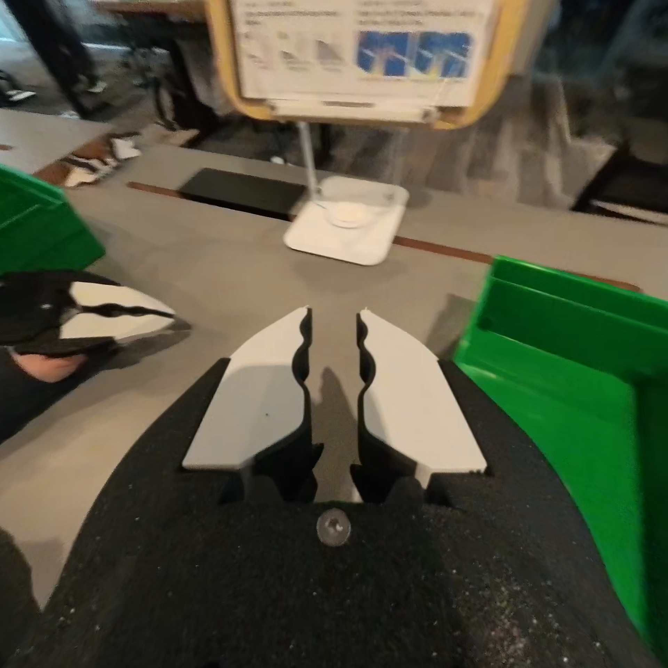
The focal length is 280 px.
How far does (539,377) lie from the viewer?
12.36 inches

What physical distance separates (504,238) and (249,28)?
44.5 centimetres

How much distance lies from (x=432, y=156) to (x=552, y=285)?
2055mm

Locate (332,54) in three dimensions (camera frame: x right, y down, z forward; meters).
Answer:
(-0.002, -0.325, 0.326)

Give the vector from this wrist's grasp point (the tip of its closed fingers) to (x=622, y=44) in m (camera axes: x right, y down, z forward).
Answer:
(2.045, -2.045, 1.846)

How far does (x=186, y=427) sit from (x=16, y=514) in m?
0.363

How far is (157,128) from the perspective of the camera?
228.4cm

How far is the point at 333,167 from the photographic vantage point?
73.83 inches

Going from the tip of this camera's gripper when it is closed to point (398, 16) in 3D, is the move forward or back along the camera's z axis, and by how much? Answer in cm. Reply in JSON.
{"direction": "forward", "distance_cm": 15.4}

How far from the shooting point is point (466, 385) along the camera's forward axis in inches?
3.27

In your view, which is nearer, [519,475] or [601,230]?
[519,475]

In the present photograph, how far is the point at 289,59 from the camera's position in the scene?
336mm

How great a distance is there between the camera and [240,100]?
0.376 metres

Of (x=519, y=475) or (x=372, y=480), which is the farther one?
(x=372, y=480)

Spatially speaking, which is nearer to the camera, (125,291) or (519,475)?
(519,475)

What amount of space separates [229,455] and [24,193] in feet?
2.216

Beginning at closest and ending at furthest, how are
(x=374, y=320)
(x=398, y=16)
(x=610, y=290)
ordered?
(x=374, y=320) → (x=610, y=290) → (x=398, y=16)

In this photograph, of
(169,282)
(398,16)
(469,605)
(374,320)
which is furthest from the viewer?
(169,282)

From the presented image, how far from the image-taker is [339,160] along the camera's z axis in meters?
1.923

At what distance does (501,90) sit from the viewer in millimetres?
2492

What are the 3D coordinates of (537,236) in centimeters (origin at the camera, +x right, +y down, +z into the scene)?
(32.7, -15.7, 45.2)

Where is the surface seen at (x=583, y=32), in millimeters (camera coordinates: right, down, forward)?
(2211, -2667, 2479)

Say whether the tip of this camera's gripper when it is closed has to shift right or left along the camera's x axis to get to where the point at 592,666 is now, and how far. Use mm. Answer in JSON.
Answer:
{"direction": "right", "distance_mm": 32}

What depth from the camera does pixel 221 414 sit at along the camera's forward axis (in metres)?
0.074

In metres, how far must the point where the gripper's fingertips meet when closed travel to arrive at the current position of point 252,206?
0.476

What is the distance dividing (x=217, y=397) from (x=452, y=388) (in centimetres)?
6.8

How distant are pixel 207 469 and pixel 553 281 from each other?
1.100 feet
